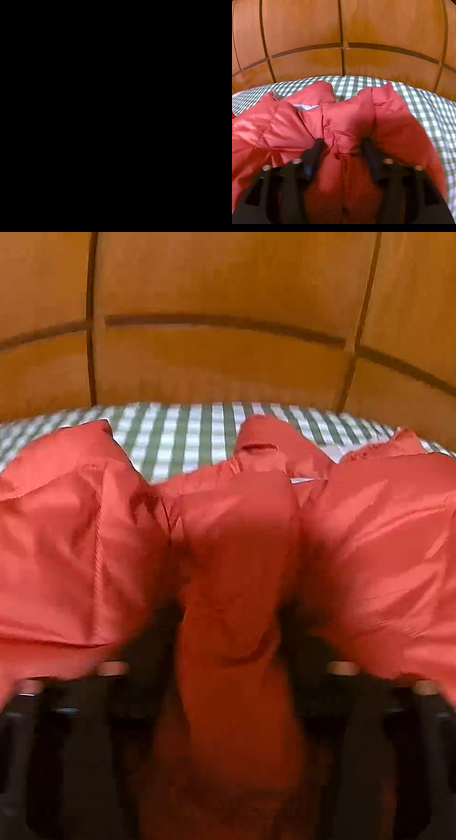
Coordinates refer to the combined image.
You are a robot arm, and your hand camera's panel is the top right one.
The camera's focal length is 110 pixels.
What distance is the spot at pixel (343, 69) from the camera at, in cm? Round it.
39
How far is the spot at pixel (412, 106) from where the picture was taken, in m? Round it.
0.25
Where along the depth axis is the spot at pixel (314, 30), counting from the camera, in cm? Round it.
29
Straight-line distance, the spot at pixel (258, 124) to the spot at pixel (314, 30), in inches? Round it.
14
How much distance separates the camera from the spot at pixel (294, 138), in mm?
134
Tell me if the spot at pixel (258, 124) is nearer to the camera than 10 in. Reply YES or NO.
YES
